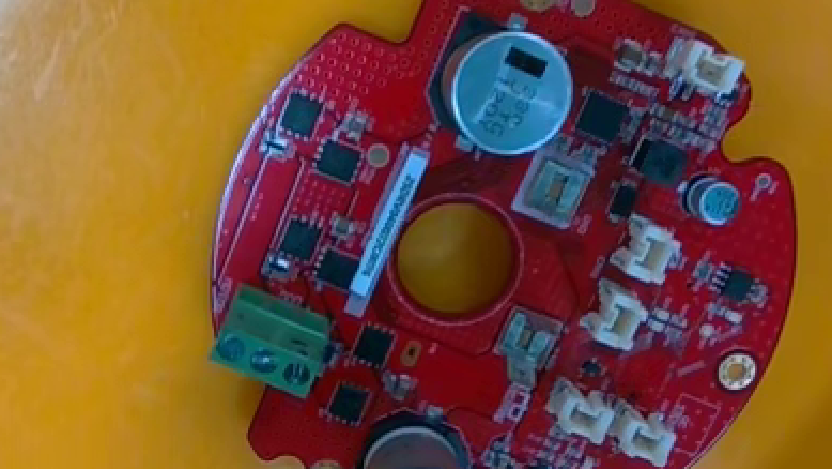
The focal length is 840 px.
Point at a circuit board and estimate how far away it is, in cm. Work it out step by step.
Location: (642, 294)
Edges: (243, 151), (764, 368)
Apparent size = √((764 − 243)² + (368 − 151)²) = 564 px
Real size ≈ 9.0 cm
Distance from the camera = focal length × real size / apparent size = 840 × 9.0 / 564 = 13.4 cm
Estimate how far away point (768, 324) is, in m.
0.133
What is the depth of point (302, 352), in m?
0.121
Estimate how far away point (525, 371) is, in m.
0.129
